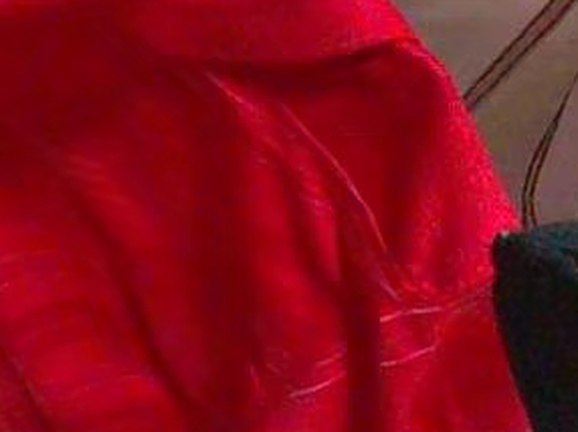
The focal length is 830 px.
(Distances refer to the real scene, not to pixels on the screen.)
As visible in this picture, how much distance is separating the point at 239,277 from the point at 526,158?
0.521ft

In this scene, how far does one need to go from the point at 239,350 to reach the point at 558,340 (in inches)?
9.25

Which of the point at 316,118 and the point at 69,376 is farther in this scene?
the point at 69,376

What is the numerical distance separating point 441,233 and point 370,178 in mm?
26

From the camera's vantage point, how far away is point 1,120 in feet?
0.889

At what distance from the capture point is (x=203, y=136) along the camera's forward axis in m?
0.257

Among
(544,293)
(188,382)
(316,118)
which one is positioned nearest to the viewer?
(544,293)

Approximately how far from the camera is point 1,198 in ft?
0.978

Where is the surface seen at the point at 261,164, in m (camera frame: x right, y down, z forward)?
(-0.009, -0.016, 0.254)

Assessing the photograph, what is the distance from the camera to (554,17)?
0.346m

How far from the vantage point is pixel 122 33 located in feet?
0.742

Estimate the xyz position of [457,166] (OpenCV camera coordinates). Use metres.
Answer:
(0.046, -0.014, 0.239)

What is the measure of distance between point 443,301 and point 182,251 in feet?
0.303

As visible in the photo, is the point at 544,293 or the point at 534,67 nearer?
the point at 544,293

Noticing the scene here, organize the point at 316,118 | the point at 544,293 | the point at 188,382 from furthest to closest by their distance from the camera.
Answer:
the point at 188,382 → the point at 316,118 → the point at 544,293

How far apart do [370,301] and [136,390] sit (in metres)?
0.137

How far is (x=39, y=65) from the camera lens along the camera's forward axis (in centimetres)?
24.3

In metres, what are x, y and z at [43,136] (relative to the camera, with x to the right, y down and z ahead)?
(-0.084, -0.027, 0.274)

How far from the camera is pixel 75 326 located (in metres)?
0.338

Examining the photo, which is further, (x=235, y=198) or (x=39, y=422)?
(x=39, y=422)

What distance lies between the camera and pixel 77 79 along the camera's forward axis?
9.73 inches

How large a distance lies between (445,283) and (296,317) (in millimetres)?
55

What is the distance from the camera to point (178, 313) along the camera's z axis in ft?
1.051
